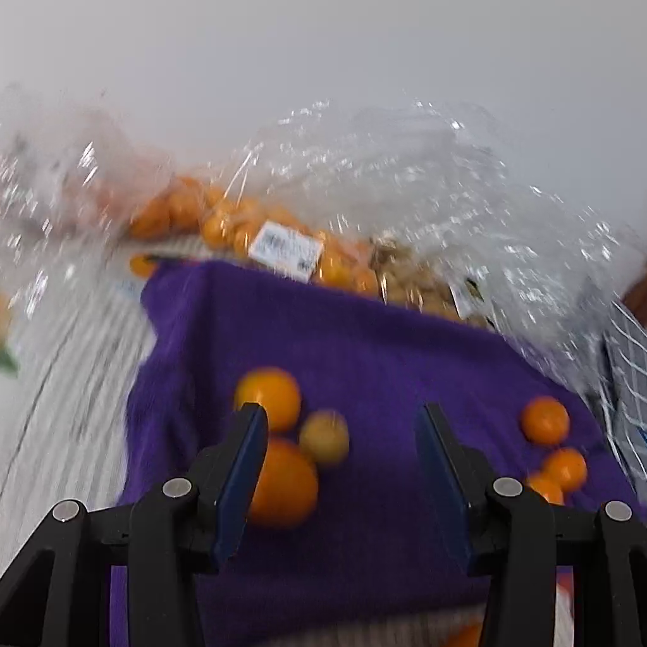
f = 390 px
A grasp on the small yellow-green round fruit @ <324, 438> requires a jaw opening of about 0.026 m.
